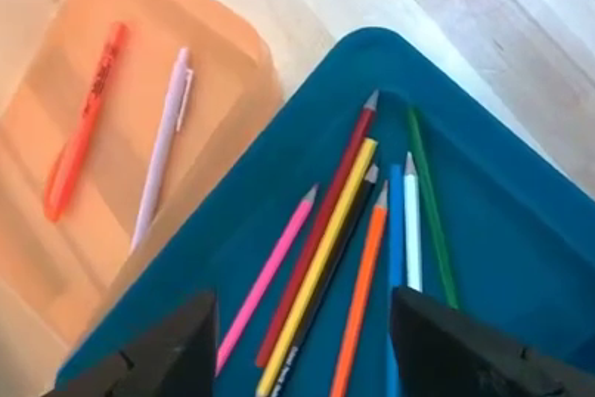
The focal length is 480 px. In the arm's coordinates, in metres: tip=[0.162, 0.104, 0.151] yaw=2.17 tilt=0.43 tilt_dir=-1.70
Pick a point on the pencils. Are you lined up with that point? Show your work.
Pencils: at (362, 285)
Where the gripper would land: (371, 236)
Gap right in the picture ≈ -0.004 m
Gap up in the picture ≈ -0.027 m
Picture right, in the arm's axes = (cos(yaw), sin(yaw)) = (cos(2.17), sin(2.17)) = (-0.564, 0.826)
Picture up, in the arm's axes = (-sin(yaw), cos(yaw)) = (-0.826, -0.564)
Move = gap right × picture right + gap up × picture up = -0.004 × (-0.564, 0.826) + (-0.027) × (-0.826, -0.564) = (0.025, 0.012) m
Target = tip + move = (0.162, 0.104) + (0.025, 0.012) = (0.187, 0.116) m
Distance to move = √(0.025² + 0.012²) = 0.028 m
Lined up (within 0.02 m)? 0.028 ≥ 0.02, so no
